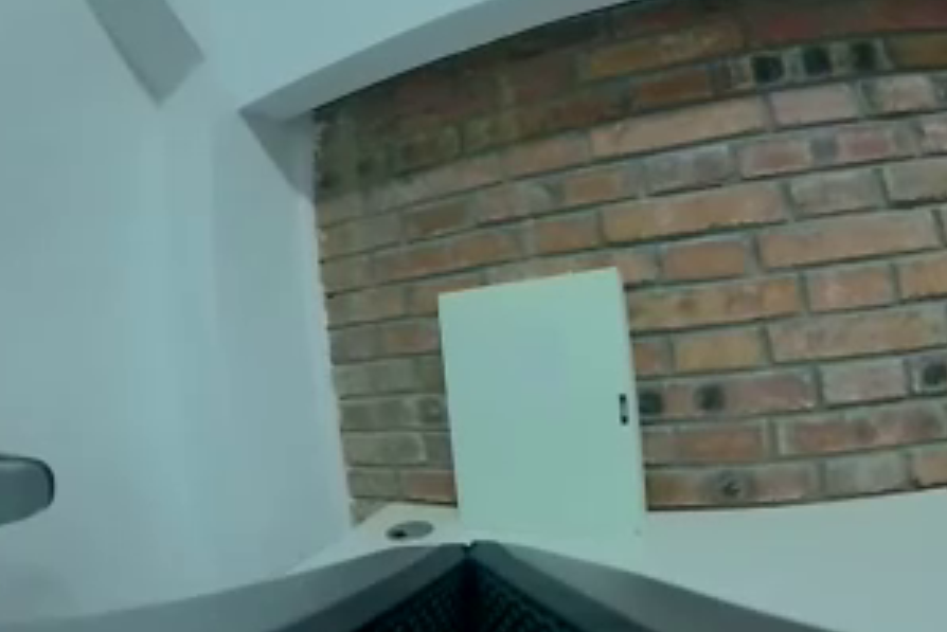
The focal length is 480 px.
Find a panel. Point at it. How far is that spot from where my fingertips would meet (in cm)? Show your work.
Where the fingertips would meet: pixel (442, 535), depth ≈ 10.7 cm
Panel: pixel (541, 408), depth ≈ 57.8 cm
Ahead = object depth - fingertip depth = 57.8 - 10.7 = 47.1 cm
Right of the fingertips ≈ 9.2 cm
Down from the fingertips ≈ 6.8 cm
Total distance = sqrt(ahead^2 + right^2 + down^2) = sqrt(47.1^2 + 9.2^2 + 6.8^2) = 48.5 cm
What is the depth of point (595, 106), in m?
0.613
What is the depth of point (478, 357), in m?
0.613
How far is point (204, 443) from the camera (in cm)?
63.8
